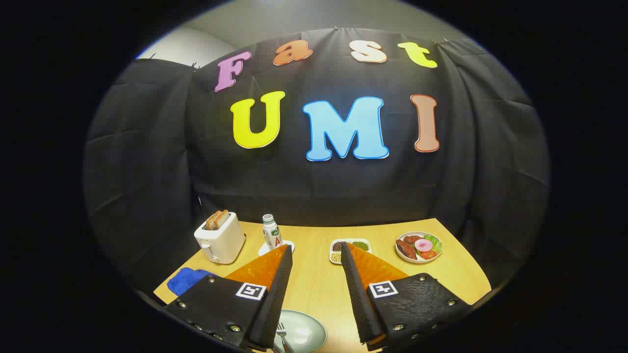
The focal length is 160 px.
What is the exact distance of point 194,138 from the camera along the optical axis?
78.2cm

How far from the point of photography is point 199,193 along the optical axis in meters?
0.867

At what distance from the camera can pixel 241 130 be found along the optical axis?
73.4 cm

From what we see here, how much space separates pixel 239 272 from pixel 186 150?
1.156m

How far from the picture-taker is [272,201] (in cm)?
80.8

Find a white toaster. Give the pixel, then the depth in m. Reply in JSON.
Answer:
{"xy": [219, 239], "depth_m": 0.447}

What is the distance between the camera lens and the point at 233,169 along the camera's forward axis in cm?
79.4

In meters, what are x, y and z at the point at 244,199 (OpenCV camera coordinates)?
(-0.411, 0.105, 0.826)

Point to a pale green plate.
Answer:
(306, 333)

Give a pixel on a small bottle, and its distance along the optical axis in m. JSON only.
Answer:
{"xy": [271, 232], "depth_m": 0.535}

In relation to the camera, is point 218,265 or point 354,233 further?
point 354,233

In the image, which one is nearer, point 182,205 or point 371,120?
point 371,120

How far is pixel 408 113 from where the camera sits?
610mm

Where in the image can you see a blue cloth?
[185, 280]

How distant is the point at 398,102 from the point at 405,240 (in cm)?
71.8

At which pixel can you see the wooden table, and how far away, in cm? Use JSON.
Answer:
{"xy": [314, 289], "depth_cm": 39.6}

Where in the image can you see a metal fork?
(282,333)

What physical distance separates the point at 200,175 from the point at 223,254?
2.166 ft

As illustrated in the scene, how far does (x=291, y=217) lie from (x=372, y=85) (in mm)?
867

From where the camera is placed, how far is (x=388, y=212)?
744 millimetres

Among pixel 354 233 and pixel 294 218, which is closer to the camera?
pixel 354 233

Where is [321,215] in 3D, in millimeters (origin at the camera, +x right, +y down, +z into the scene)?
(16, 191, 793)

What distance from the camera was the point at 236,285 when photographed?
62 millimetres
